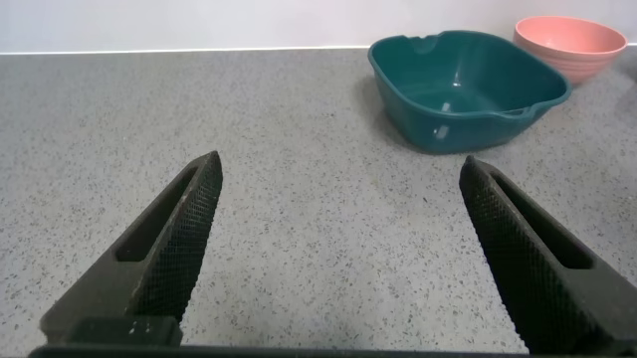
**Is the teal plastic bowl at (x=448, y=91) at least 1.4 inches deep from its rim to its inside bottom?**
Yes

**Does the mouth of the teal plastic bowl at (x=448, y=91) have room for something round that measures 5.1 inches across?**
Yes

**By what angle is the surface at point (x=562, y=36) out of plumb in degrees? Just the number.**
35

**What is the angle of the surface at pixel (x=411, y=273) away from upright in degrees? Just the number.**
90

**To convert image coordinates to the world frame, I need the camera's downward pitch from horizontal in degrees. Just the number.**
46

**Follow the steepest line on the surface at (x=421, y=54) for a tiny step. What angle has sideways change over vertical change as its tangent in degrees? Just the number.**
17

